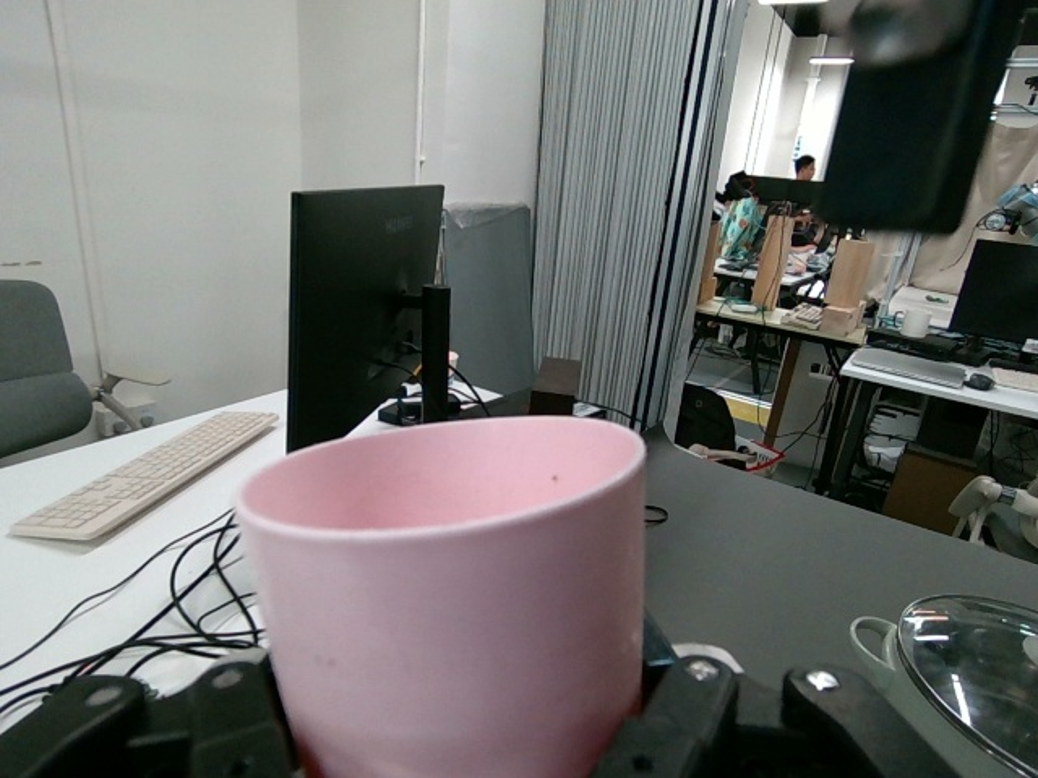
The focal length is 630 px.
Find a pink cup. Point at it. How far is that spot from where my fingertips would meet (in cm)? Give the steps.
Where the fingertips would meet: at (484, 633), depth ≈ 16.4 cm
Pink cup: at (446, 610), depth ≈ 8.1 cm
Forward = object depth − fingertip depth = 8.1 − 16.4 = -8.3 cm
Right of the fingertips ≈ 0.0 cm
Down from the fingertips ≈ -3.5 cm
Distance = √(forward² + right² + down²) = √((-8.3)² + 0.0² + (-3.5)²) = 9.0 cm
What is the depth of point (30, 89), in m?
1.75
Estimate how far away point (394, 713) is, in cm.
8.5
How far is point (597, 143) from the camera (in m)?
2.36
